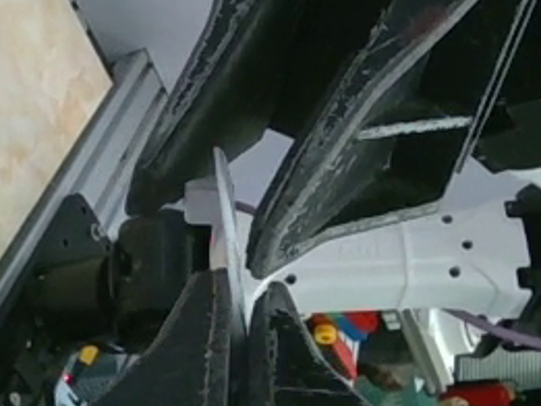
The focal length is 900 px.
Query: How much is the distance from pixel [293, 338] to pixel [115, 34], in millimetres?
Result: Approx. 782 mm
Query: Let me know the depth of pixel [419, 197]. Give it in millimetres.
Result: Approx. 227 mm
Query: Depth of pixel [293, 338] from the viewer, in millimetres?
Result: Approx. 118 mm
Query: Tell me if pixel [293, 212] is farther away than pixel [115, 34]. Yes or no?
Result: No
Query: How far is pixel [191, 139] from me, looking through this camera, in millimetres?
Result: Approx. 183 mm
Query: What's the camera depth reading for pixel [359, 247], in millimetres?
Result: Approx. 559 mm
